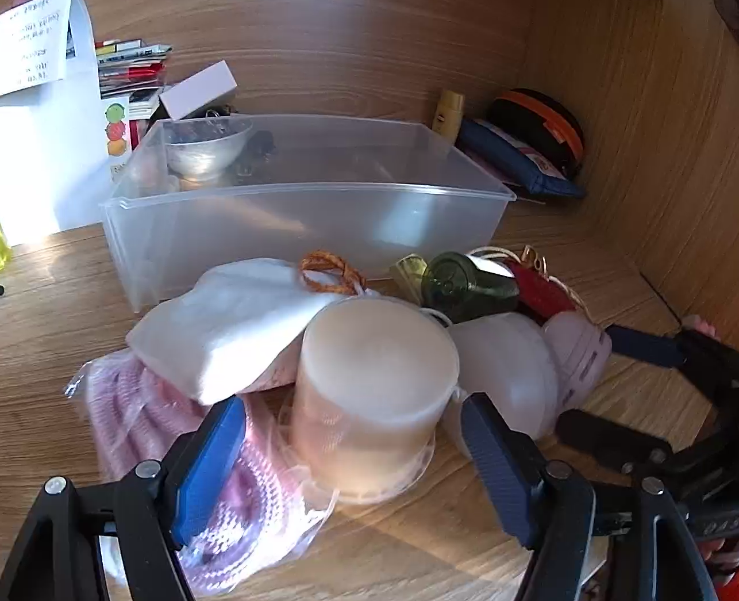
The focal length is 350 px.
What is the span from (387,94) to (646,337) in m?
0.409

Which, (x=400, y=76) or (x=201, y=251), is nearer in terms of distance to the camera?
(x=201, y=251)

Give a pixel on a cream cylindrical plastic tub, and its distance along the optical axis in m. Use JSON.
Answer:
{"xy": [375, 395], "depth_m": 0.101}

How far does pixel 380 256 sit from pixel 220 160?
188 mm

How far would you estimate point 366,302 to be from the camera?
12.8 centimetres

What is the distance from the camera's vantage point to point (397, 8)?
326mm

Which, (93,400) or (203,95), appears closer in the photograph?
(93,400)

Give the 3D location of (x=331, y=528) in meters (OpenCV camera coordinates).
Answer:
(-0.015, 0.094, 0.124)

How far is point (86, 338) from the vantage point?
0.165 m

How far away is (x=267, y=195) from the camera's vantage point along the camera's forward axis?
0.170 meters

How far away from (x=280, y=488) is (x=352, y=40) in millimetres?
447

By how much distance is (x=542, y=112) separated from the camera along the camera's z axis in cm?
37.1

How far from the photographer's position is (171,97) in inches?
9.96

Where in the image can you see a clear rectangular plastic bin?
(297, 205)

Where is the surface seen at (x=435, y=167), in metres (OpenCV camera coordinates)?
(0.061, -0.121, 0.303)

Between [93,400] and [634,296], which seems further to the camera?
[634,296]

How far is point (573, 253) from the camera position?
33.6 cm

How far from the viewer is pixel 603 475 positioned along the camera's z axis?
15.2 cm

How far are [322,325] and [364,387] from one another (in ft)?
0.088
